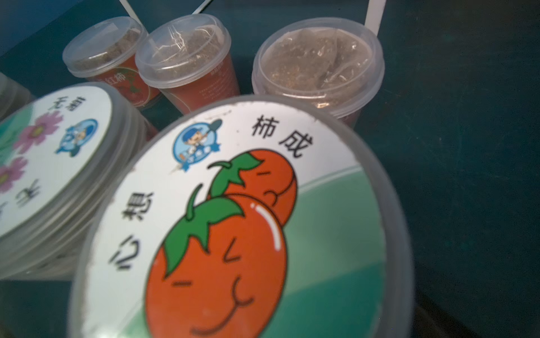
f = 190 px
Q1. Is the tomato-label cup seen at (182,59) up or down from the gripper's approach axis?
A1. up

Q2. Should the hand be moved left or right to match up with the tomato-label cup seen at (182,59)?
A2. left

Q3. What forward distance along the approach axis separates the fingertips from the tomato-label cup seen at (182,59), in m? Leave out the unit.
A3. 0.104

